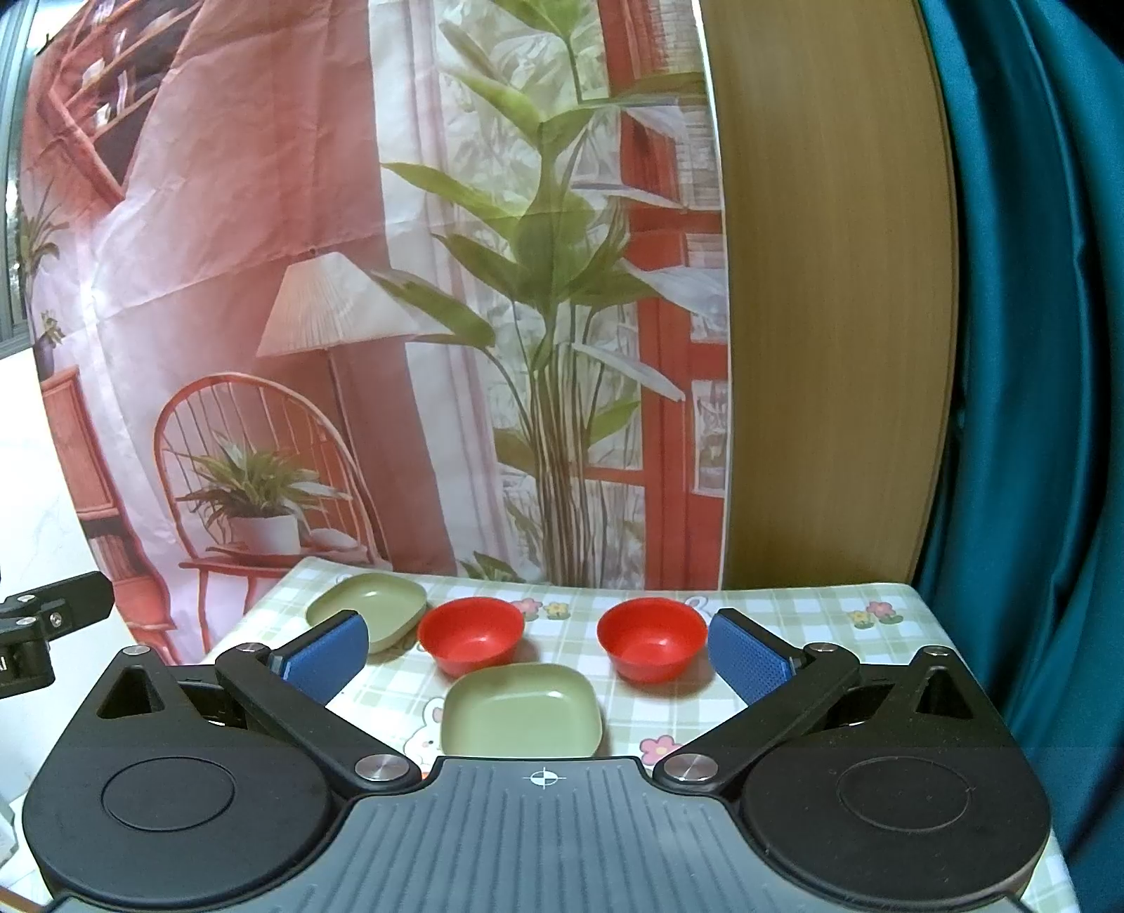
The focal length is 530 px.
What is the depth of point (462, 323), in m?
0.605
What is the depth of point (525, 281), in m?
0.574
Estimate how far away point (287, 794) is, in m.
0.048
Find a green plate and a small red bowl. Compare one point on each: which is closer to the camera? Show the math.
Green plate: at (525, 708), depth ≈ 49.8 cm
Small red bowl: at (466, 635), depth ≈ 59.7 cm
Compare the depths: 49.8 < 59.7
Answer: green plate
